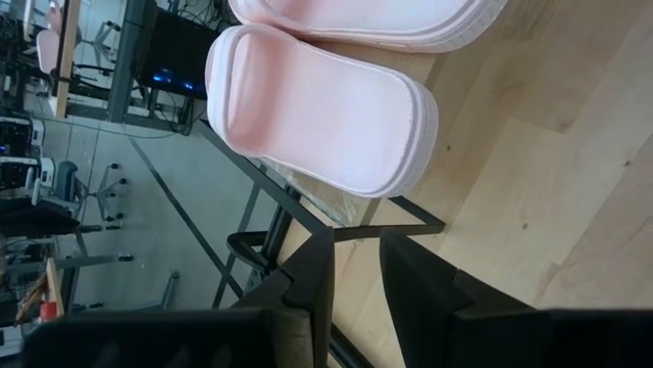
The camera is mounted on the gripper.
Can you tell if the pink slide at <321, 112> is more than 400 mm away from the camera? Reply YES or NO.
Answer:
NO
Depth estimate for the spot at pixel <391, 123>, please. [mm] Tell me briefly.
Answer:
About 179 mm from the camera.
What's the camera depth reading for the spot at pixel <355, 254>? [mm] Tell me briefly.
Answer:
Estimated at 418 mm.
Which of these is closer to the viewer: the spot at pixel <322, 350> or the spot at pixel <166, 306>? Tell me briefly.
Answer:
Looks like the spot at pixel <322, 350>.
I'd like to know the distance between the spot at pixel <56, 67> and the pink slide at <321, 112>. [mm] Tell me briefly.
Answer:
Looks like 2488 mm.
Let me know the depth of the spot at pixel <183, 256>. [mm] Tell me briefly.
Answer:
2594 mm or so.
